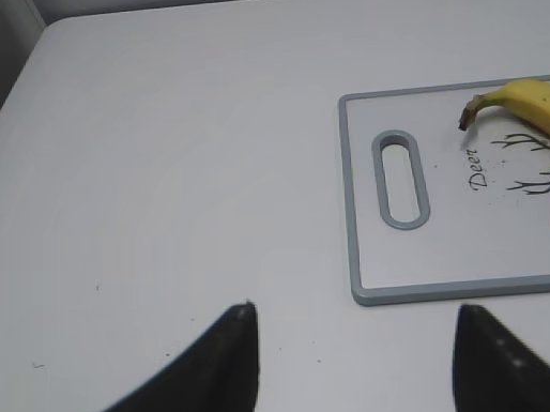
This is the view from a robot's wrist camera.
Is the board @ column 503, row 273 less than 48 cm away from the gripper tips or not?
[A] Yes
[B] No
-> A
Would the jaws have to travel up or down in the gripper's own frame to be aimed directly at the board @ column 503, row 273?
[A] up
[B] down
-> B
